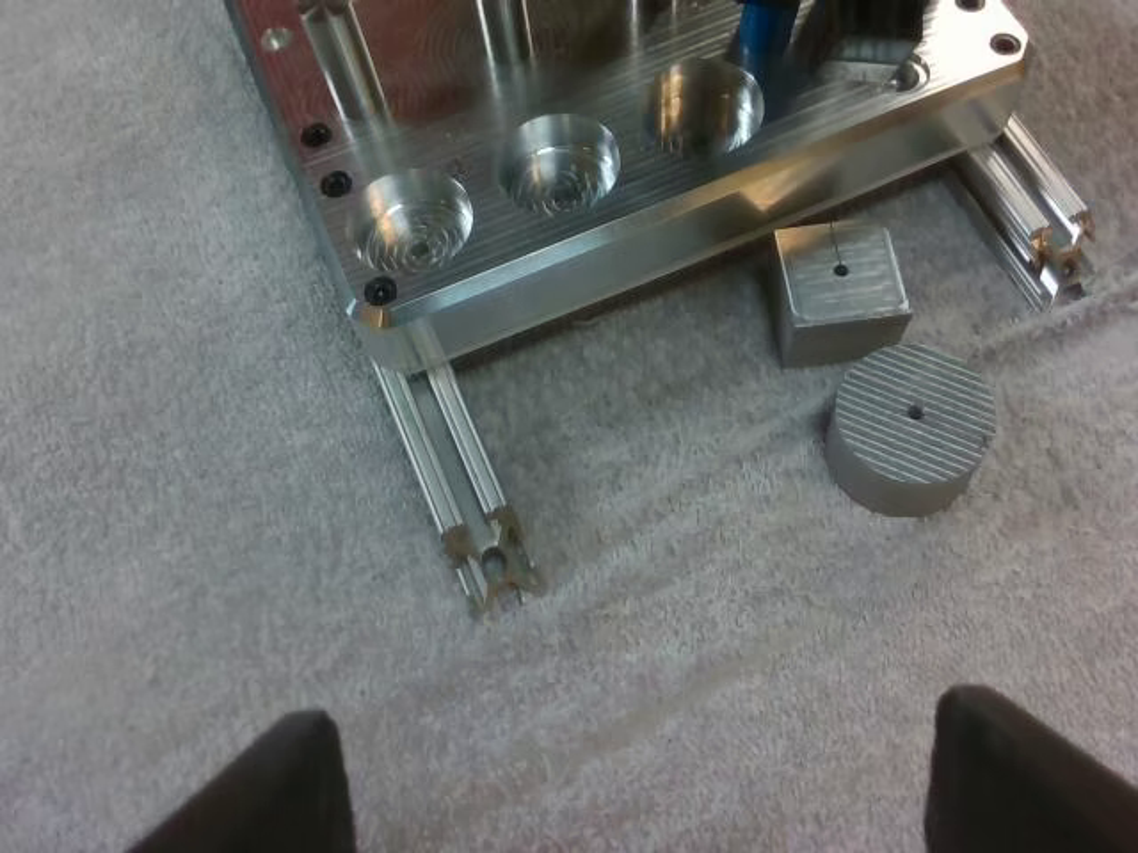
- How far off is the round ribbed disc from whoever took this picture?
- 34.2 centimetres
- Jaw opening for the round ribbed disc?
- 4.8 centimetres
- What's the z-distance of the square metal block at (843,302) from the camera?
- 35.9 centimetres
